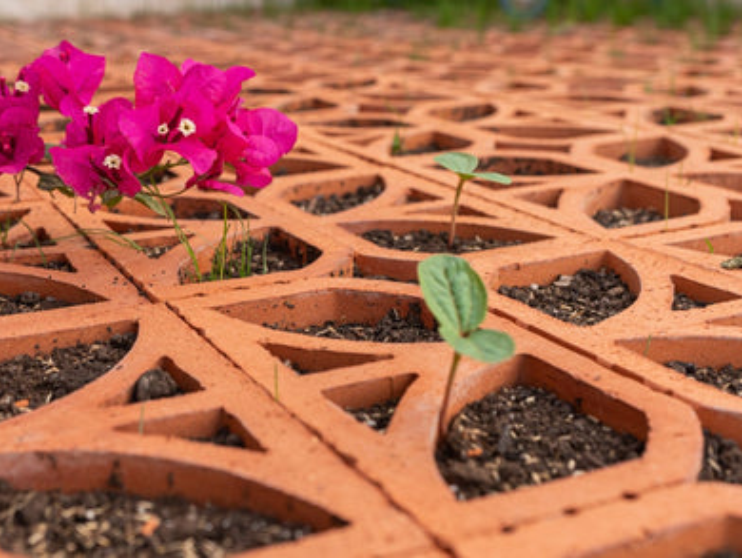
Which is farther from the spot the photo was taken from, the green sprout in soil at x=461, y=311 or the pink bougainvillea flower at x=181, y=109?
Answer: It's the pink bougainvillea flower.
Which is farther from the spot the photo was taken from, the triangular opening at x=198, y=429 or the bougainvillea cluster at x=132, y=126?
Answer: It's the bougainvillea cluster.
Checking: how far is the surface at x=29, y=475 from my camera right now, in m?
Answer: The surface at x=29, y=475 sits about 0.450 m away.
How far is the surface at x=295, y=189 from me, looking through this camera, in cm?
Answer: It's about 76.9 cm away.
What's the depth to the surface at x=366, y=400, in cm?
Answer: Roughly 49.9 cm from the viewpoint.
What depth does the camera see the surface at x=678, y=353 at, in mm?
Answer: Its depth is about 536 mm.
